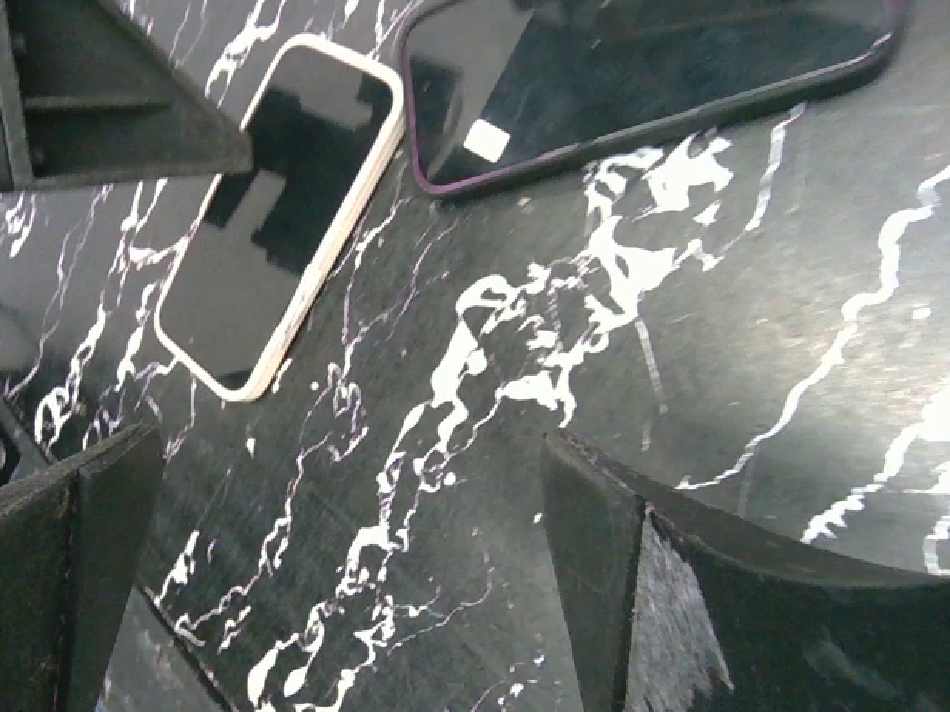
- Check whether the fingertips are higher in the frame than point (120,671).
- yes
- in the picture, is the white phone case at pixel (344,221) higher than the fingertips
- yes
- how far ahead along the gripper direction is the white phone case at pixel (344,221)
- 0.133 m
